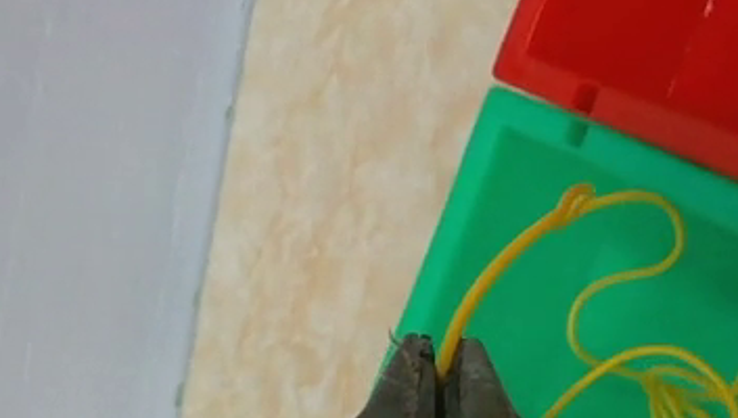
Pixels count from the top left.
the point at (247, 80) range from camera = 0.48 metres
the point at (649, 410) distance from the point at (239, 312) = 0.24 metres
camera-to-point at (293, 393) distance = 0.43 metres
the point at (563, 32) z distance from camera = 0.26 metres
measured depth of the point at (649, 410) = 0.29 metres
